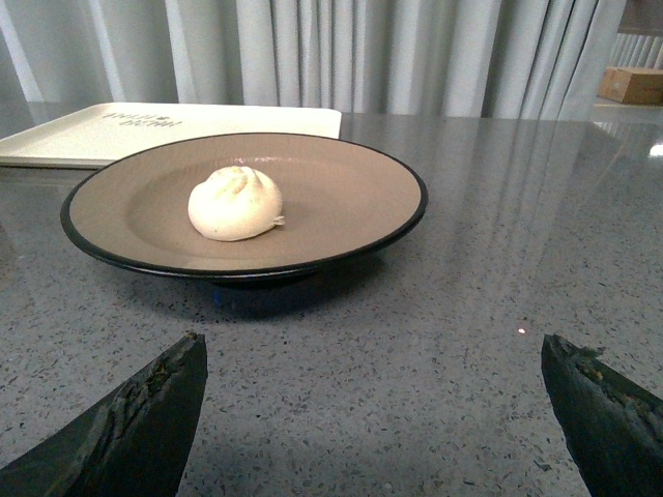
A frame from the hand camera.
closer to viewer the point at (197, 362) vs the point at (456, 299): the point at (197, 362)
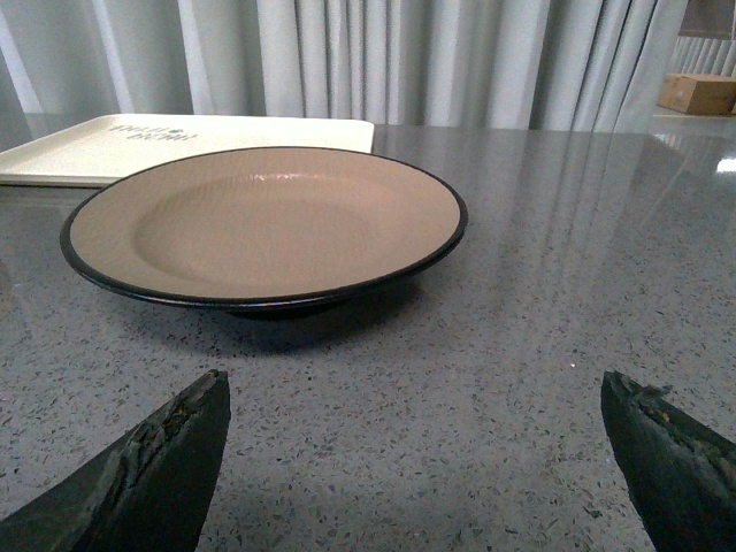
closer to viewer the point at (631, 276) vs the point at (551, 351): the point at (551, 351)
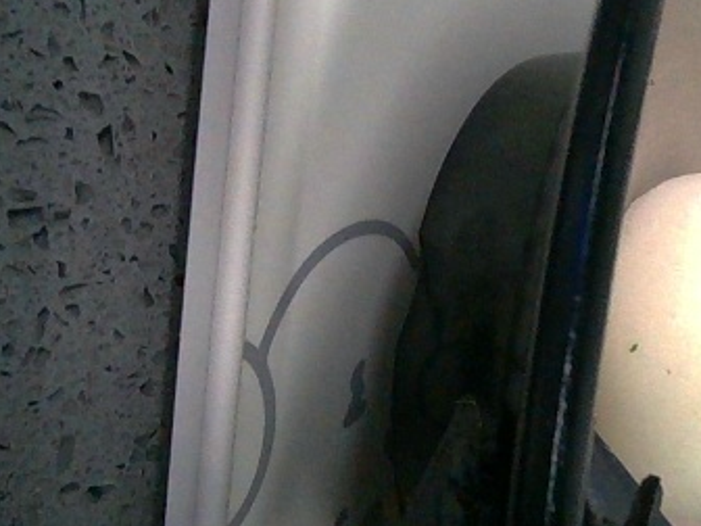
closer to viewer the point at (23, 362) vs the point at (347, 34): the point at (23, 362)
